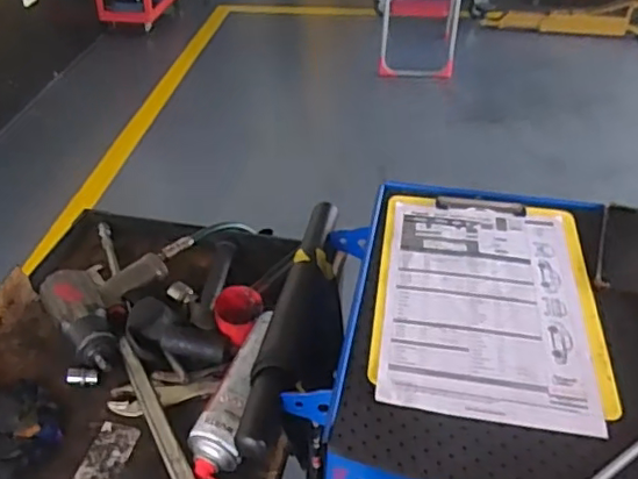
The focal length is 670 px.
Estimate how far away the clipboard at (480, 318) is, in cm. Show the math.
Edges: (367, 356), (610, 355)
Real size across the line of sight: about 28.0 cm
Size in pixels = sqrt((610 - 367)^2 + (356 - 355)^2) = 243 px
Depth = focal length * real size / size in pixels = 670 * 28.0 / 243 = 77.2 cm
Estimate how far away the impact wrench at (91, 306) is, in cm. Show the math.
Edges: (150, 252), (84, 362)
Real size across the line of sight: about 18.2 cm
Size in pixels = sqrt((150 - 84)^2 + (362 - 252)^2) = 128 px
Depth = focal length * real size / size in pixels = 670 * 18.2 / 128 = 95.3 cm
